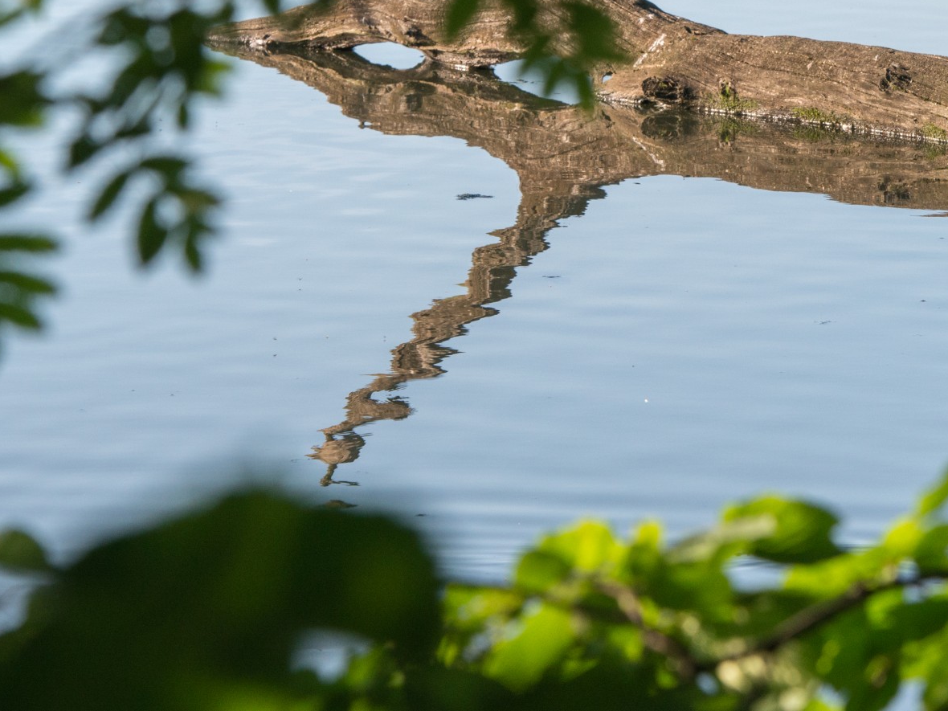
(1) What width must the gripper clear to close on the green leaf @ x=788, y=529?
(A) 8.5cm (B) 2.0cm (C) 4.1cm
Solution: (C) 4.1cm
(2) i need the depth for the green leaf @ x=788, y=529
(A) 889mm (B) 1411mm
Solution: (B) 1411mm
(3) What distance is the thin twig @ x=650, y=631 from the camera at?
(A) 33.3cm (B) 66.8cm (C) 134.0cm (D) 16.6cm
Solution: (C) 134.0cm
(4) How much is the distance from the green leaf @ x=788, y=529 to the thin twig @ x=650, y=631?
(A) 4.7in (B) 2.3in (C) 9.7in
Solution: (A) 4.7in
